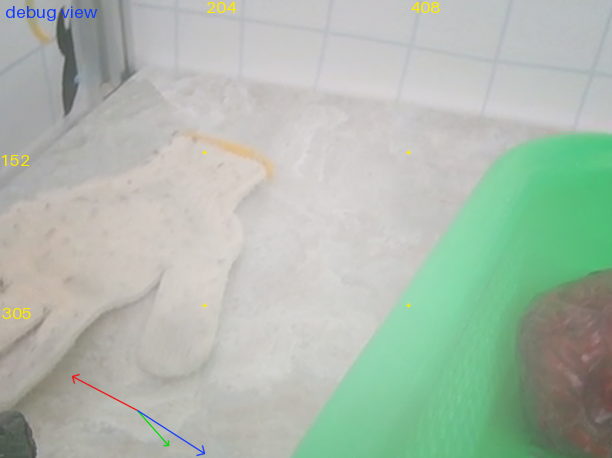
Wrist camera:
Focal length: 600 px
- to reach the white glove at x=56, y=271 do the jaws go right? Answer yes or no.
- no
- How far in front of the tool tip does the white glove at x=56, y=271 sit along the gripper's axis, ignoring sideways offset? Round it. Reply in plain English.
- 18 cm in the pointing direction.
